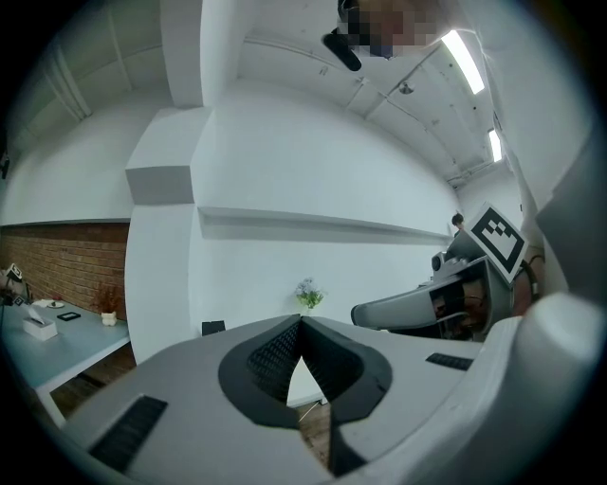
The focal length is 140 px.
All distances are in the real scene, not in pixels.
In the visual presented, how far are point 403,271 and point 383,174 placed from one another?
1057 mm

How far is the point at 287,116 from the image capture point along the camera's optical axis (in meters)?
0.976

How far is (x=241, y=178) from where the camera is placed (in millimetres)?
746

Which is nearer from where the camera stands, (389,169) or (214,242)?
(214,242)

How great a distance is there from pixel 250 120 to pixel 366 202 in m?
1.104

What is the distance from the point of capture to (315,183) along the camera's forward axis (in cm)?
92.9

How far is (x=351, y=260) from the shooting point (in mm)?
1109

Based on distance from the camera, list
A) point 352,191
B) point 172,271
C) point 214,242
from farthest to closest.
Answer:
point 352,191 → point 214,242 → point 172,271

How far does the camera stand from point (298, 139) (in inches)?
37.78

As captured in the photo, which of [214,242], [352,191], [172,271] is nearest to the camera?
[172,271]

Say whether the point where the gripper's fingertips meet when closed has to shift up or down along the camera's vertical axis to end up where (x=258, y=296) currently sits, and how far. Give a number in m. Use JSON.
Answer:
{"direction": "down", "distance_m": 0.276}

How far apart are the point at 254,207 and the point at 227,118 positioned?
30.21 inches

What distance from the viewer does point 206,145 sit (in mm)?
632

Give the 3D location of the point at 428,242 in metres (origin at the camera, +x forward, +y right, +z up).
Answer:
(1.709, 1.834, -0.001)

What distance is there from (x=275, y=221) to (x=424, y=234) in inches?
76.92

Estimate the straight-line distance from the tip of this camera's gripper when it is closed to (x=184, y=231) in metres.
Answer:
0.756

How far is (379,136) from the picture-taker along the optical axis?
4.901 ft

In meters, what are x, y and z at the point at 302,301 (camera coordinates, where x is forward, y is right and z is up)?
(0.783, -0.006, -0.337)

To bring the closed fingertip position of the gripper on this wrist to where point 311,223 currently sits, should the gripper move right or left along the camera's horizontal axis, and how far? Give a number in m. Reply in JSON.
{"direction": "right", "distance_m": 0.053}

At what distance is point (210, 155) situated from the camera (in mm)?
695

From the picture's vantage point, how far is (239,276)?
79.7 centimetres

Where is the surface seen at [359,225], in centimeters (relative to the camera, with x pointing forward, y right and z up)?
(115.7, 47.9, 14.4)

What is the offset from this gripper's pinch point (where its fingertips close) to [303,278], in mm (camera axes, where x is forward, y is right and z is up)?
(829, -9, -189)

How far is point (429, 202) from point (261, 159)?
2.296 metres

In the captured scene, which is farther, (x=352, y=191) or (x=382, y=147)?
(x=382, y=147)

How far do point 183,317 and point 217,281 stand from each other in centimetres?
27.6
